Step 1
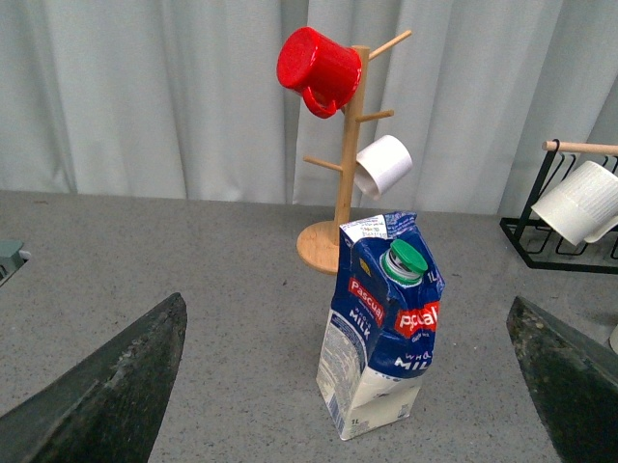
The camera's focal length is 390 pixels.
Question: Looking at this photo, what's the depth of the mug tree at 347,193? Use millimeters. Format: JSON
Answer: {"value_mm": 532}

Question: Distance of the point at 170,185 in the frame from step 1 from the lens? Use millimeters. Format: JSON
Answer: {"value_mm": 692}

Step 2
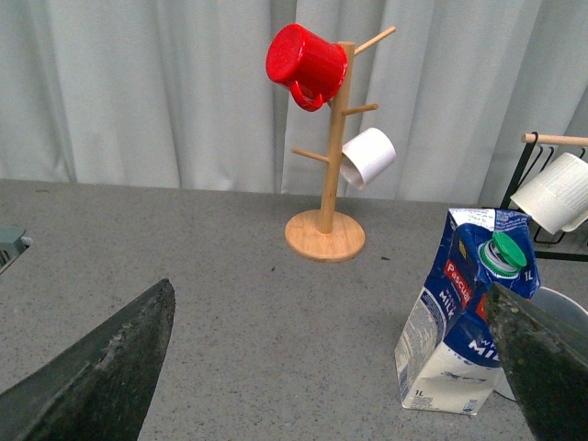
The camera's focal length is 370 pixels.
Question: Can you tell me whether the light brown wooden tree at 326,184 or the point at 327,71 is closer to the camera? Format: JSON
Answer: {"value": "point at 327,71"}

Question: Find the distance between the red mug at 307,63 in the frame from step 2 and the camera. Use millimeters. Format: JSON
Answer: {"value_mm": 390}

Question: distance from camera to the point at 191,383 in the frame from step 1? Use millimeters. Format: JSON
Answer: {"value_mm": 387}

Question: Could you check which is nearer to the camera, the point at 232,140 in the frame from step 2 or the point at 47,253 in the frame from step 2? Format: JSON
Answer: {"value": "point at 47,253 in the frame from step 2"}

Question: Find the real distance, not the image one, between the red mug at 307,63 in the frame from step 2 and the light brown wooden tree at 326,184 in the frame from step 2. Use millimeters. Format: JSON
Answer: {"value_mm": 184}

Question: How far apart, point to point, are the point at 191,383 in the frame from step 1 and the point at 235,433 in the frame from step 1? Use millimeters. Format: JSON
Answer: {"value_mm": 72}

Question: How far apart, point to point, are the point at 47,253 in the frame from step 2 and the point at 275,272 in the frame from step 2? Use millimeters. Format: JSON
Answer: {"value_mm": 331}

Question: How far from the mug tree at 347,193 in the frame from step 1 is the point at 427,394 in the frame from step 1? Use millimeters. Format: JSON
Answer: {"value_mm": 271}

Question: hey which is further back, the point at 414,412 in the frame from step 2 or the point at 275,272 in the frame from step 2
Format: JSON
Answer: {"value": "point at 275,272 in the frame from step 2"}

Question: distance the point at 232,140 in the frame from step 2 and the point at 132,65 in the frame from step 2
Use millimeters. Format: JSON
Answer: {"value_mm": 194}

